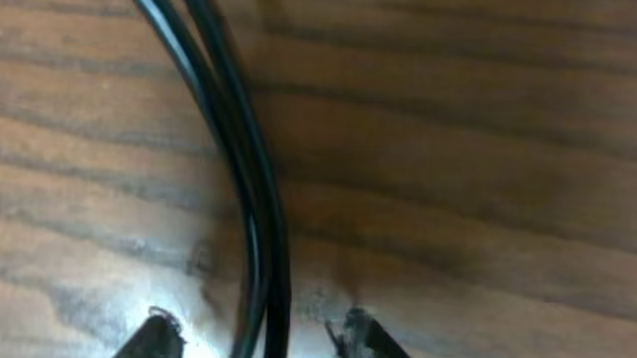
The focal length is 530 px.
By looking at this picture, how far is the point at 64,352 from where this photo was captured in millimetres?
116

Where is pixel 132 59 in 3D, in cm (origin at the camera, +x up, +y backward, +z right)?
(2.6, -11.1, -4.0)

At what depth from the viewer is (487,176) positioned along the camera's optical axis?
0.373ft

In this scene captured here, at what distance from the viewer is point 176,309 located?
0.379 ft

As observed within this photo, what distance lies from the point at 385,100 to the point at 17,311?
0.096 m

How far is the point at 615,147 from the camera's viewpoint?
11.4 cm

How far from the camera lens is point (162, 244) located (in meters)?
0.114

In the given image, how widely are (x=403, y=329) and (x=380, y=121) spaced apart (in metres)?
0.045

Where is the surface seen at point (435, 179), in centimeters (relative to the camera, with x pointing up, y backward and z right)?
(0.0, -11.4, 2.4)

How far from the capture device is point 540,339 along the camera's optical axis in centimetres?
11.7

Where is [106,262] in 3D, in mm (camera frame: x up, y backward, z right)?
(-19, -114, -48)

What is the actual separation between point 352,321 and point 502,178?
0.139 feet

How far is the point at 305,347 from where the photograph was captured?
117 millimetres

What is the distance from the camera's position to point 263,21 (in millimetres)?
110

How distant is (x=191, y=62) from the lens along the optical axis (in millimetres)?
110

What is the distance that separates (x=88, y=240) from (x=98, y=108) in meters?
0.030

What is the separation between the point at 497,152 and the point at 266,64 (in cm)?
5.1

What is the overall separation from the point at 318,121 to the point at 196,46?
0.030 meters
